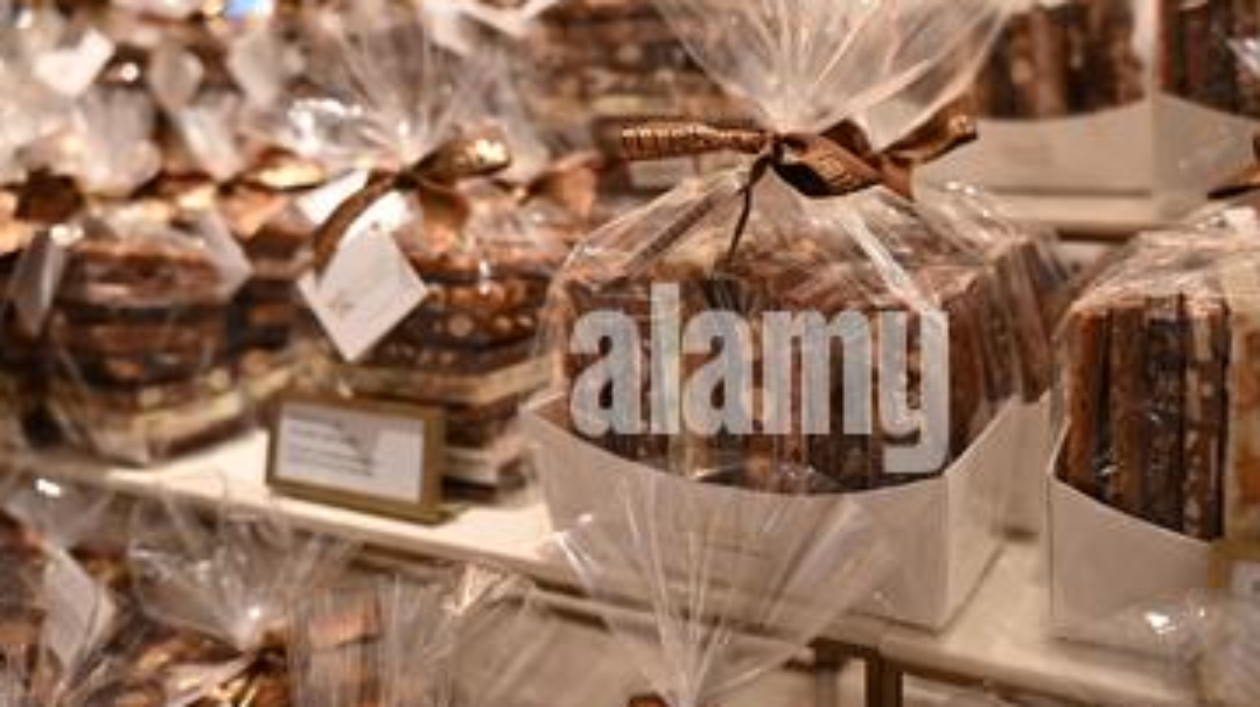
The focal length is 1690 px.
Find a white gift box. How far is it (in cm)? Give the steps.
Location: (901, 516)
Edge pixels: (540, 484), (999, 540)
Size in pixels = sqrt((999 - 540)^2 + (540 - 484)^2) = 462 px
Physical size ≈ 16.7 cm
Depth = focal length * physical size / size in pixels = 1690 * 16.7 / 462 = 61.1 cm
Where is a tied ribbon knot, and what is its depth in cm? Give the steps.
Location: (806, 155)
Edge pixels: (621, 152), (978, 134)
Size in pixels = sqrt((978 - 621)^2 + (152 - 134)^2) = 357 px
Physical size ≈ 13.2 cm
Depth = focal length * physical size / size in pixels = 1690 * 13.2 / 357 = 62.5 cm
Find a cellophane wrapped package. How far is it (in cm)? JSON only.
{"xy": [806, 253], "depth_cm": 61.9}
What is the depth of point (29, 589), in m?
0.748
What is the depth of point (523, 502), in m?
0.750
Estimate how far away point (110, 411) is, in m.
0.813
